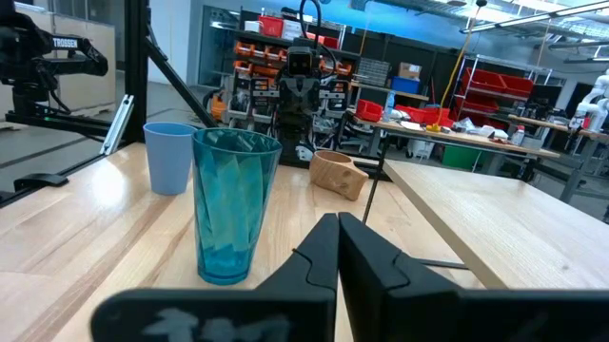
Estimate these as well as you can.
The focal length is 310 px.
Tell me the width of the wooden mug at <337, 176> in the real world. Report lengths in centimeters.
12.1 centimeters

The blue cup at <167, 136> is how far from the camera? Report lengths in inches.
18.1 inches

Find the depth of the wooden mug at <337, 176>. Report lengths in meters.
0.630 meters

